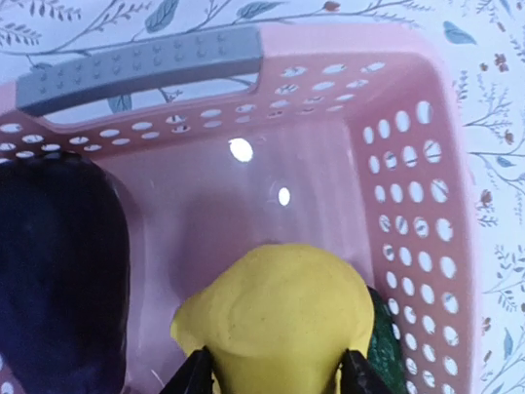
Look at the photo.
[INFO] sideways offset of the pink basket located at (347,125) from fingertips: Right 1.5 inches
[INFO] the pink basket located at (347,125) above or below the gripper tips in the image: Above
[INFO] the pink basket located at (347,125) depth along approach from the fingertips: 4.5 inches
